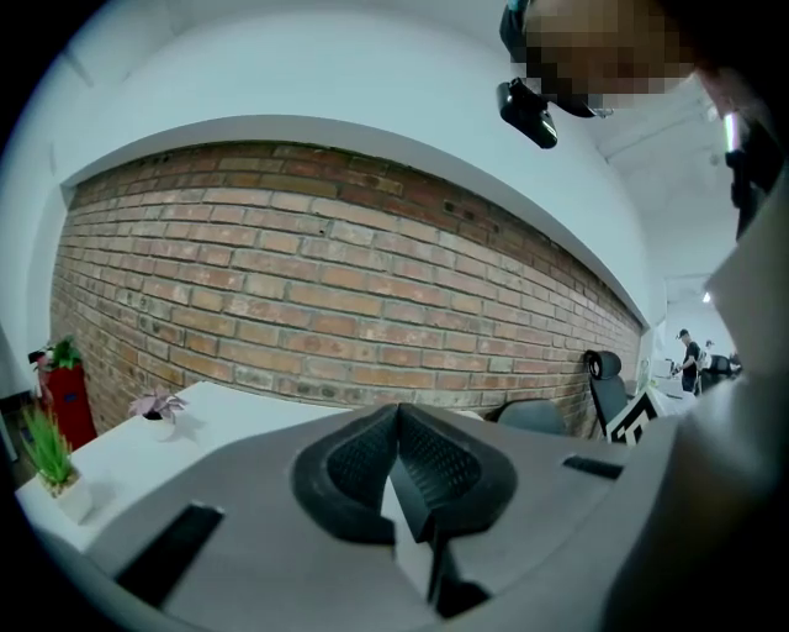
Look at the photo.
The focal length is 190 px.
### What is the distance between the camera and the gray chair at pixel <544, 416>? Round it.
0.53 meters

